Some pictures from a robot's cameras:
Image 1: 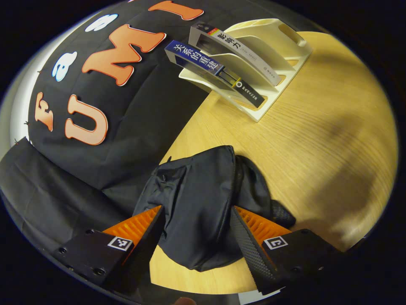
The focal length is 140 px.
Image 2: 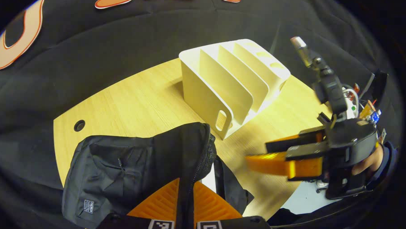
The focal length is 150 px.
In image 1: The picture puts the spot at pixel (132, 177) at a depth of eighty-four centimetres.
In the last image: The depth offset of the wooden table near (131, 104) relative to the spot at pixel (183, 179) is thirty-six centimetres.
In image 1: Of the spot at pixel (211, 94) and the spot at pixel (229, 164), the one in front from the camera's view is the spot at pixel (229, 164).
